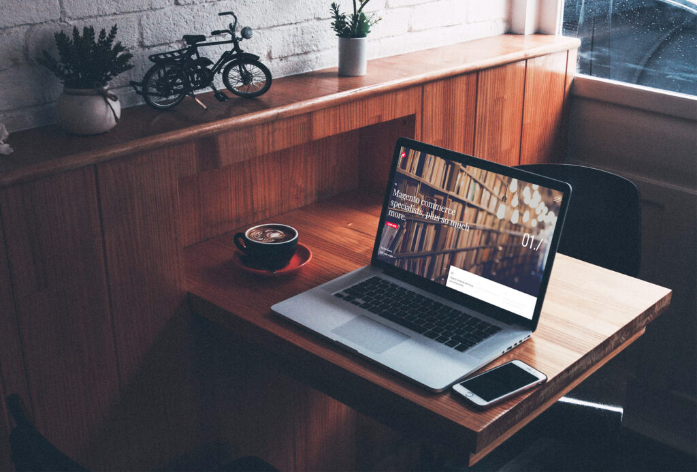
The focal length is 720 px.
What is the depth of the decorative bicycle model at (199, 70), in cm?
138.9
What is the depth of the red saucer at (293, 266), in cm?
147.7
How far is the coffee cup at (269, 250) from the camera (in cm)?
145.0
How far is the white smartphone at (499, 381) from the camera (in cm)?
109.2
